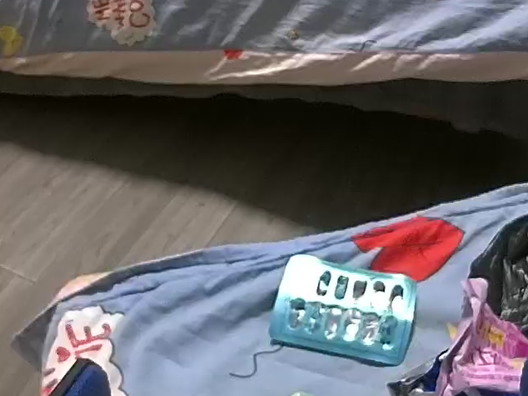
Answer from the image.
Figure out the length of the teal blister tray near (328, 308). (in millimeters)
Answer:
~99 mm
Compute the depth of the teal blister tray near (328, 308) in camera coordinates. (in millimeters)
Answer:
~363 mm
